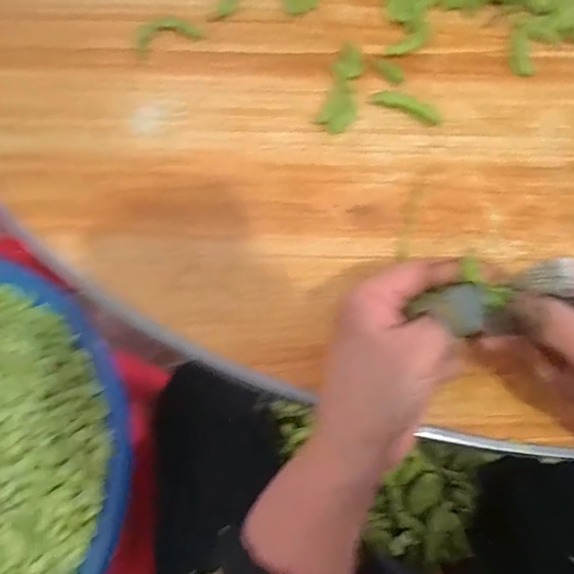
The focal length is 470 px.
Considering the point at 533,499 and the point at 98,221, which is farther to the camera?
the point at 533,499

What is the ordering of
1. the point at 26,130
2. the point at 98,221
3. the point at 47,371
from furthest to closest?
the point at 47,371 → the point at 26,130 → the point at 98,221

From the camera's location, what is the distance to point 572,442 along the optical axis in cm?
28.1

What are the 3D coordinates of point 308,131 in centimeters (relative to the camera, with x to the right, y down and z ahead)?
(1.7, -12.2, 36.7)

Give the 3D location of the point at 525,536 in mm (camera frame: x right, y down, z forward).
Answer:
(246, 257, 484)

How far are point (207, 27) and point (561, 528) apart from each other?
0.582 m

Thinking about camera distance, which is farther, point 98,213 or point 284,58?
point 284,58

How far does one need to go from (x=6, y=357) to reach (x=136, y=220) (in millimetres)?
184

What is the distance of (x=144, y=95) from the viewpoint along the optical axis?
0.374m

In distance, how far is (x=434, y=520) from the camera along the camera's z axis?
1.652 feet

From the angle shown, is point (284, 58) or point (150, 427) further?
point (150, 427)

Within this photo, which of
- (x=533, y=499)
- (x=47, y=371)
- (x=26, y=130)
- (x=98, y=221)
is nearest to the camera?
(x=98, y=221)

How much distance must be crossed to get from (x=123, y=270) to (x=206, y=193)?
0.081 metres

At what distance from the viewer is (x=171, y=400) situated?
57.1cm

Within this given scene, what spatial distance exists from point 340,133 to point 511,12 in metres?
0.214

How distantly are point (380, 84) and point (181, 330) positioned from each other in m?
0.257

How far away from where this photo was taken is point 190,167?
347mm

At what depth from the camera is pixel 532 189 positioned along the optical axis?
35.5cm

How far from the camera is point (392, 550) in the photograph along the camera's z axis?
1.550 feet

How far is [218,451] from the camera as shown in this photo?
580 millimetres

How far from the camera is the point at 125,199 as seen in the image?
32.7 centimetres

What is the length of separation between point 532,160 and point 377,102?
13.0 centimetres

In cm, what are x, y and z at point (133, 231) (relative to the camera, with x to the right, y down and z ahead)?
(-10.3, -3.8, 31.5)
